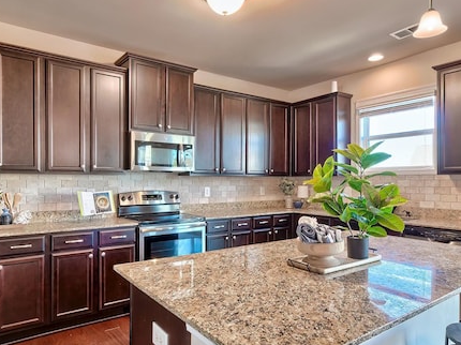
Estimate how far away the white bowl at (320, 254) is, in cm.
148.4
